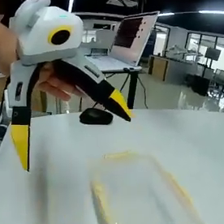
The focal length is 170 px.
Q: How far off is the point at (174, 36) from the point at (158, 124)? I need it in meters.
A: 6.404 m
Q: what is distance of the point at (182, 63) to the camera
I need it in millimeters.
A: 4691 mm
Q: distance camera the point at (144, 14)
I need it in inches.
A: 25.5 in
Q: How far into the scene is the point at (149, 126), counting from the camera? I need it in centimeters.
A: 52.5 cm
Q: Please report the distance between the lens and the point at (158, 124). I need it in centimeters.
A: 54.5 cm
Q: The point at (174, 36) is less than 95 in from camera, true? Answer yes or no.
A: no
